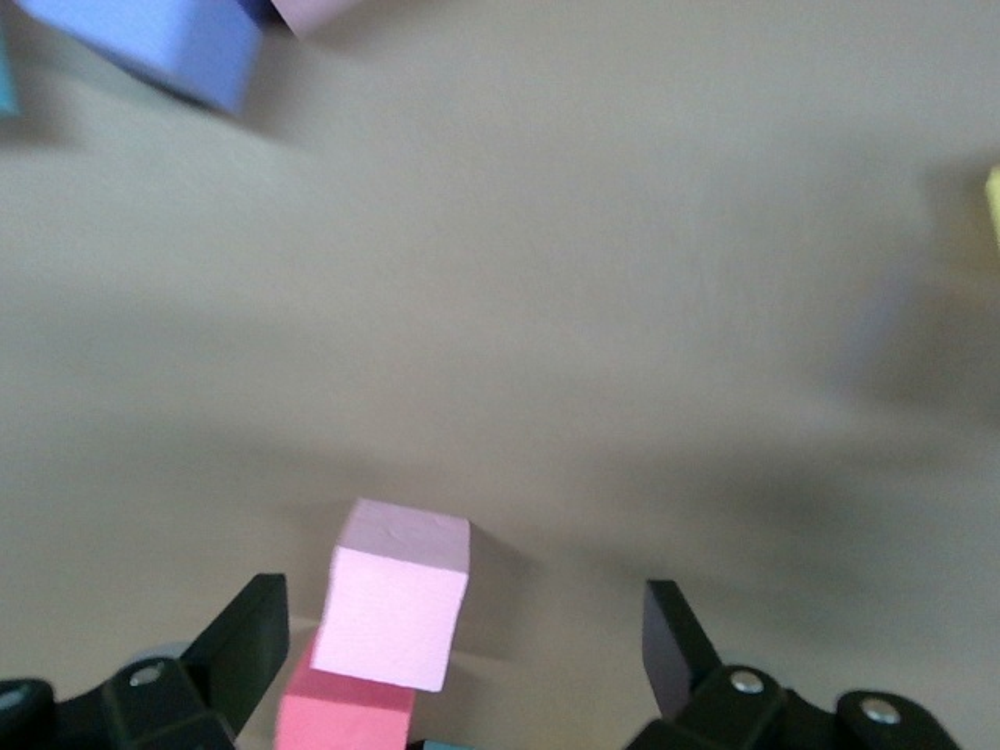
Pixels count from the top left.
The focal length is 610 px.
To reach the blue block at (192, 47), which way would the pink block at (400, 558) need to slide across the image, right or left?
left
Does forward motion of 20 centimeters put the gripper's fingertips on the near side of the point level with the pink block at (400, 558)? Return a boolean.
False
In the wrist camera image, which vertical direction is the blue block at (192, 47) from the pink block at (400, 558)? Reply with down or up.
up
